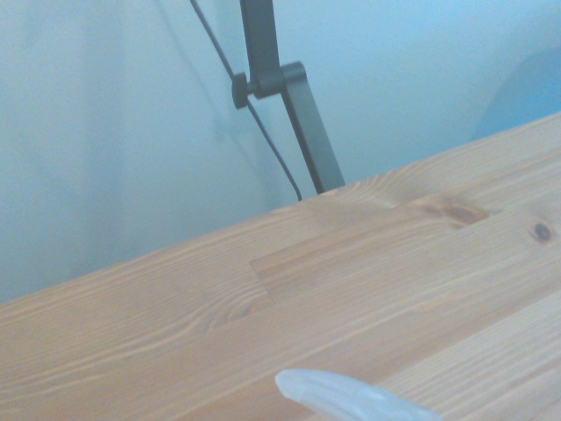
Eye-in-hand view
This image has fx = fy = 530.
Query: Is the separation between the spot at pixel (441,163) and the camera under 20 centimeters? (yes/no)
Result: no
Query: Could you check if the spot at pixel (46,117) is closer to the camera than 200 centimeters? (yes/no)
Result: yes
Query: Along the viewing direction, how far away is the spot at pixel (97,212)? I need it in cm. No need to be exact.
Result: 75 centimeters
